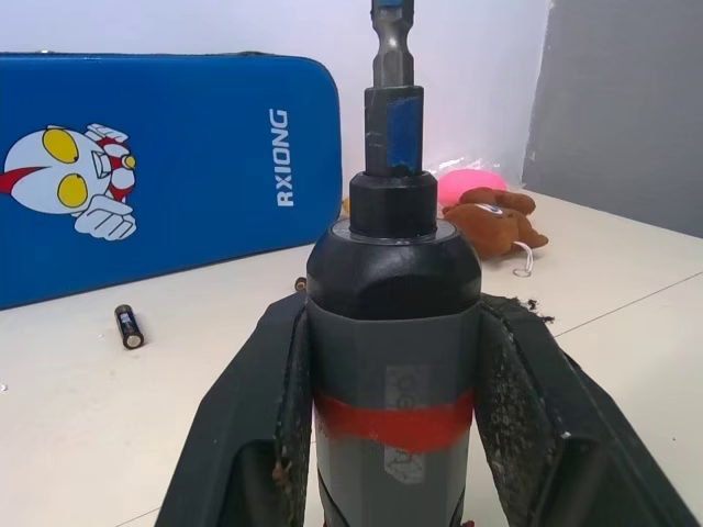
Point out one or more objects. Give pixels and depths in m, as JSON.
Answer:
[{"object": "electric screwdriver", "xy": [392, 362], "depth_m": 0.077}]

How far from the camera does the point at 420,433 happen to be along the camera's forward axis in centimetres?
8.2

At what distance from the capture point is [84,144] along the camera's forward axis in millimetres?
328

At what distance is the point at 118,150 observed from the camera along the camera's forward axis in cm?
34.2

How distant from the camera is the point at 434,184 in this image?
0.268ft

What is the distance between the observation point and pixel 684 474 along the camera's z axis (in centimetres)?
20.0

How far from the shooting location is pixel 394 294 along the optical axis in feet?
0.246

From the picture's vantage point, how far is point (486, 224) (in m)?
0.417

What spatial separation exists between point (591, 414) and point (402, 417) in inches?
1.26

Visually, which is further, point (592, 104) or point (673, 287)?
point (592, 104)

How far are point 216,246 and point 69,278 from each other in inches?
4.90

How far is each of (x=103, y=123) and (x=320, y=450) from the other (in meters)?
0.334

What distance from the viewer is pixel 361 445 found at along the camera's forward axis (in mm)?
84

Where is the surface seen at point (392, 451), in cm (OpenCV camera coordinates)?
(0.8, 3.6, 8.3)

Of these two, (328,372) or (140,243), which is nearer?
(328,372)

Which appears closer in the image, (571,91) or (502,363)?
(502,363)

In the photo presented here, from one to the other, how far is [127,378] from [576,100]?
734 millimetres

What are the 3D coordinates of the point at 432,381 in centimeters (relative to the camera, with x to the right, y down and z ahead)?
(1.5, 2.1, 7.9)
